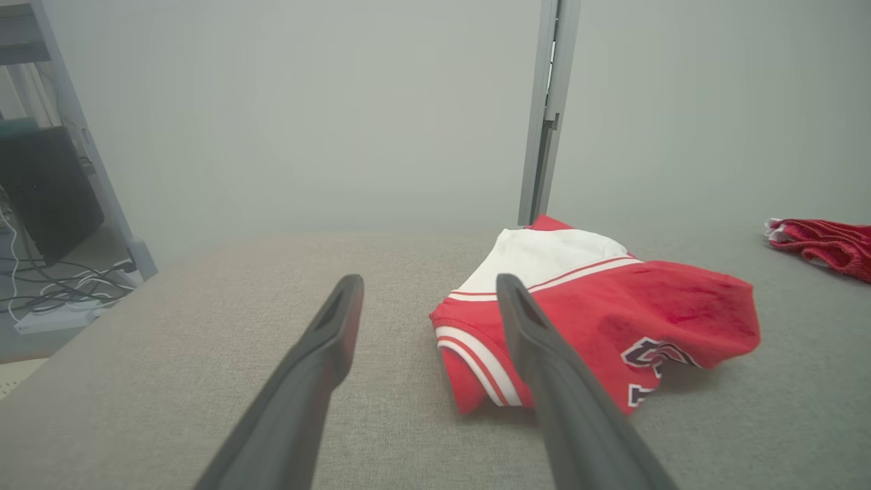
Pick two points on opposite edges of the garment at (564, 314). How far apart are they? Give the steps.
True size ≈ 21.3 cm
Edge pixels: (431, 314), (757, 315)
Size in pixels = sqrt((757 - 431)^2 + (315 - 314)^2) = 326 px
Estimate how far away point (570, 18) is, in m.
0.62
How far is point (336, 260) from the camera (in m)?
0.41
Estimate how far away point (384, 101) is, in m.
0.68
